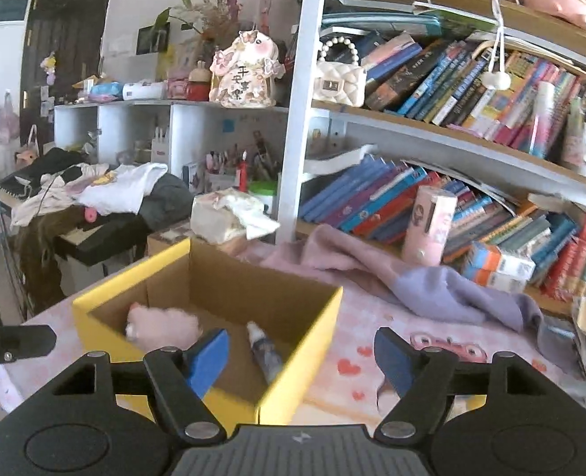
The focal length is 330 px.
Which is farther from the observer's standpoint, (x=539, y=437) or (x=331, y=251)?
(x=331, y=251)

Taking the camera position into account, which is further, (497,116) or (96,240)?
(96,240)

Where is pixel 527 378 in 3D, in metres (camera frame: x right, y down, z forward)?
(0.062, 0.036, 0.066)

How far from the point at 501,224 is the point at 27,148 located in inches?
101.84

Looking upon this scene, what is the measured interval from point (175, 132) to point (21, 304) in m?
0.88

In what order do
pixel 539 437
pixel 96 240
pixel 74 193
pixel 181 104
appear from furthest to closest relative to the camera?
pixel 181 104
pixel 74 193
pixel 96 240
pixel 539 437

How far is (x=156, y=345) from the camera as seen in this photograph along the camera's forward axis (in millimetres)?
348

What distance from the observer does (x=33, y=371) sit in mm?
316

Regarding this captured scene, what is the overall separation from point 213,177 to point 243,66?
1.243 feet

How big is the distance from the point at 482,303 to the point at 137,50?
4.793 feet

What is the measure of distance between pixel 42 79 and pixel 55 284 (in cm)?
174.1

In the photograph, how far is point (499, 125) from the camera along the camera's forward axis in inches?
22.08

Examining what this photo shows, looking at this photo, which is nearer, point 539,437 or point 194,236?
point 539,437

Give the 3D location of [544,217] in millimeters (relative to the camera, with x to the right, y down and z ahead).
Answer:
(550, -52, 576)

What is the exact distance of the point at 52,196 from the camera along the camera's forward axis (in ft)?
2.38

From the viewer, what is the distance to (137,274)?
383mm

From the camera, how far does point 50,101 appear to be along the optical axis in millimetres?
1514

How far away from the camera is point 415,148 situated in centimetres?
80.7

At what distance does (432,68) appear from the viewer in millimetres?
584

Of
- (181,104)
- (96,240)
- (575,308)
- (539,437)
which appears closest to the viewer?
(539,437)

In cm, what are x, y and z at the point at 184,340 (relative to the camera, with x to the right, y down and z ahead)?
(-13.6, 12.6, 38.5)

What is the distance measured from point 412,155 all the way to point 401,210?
209 mm

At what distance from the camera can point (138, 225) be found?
73.6 centimetres
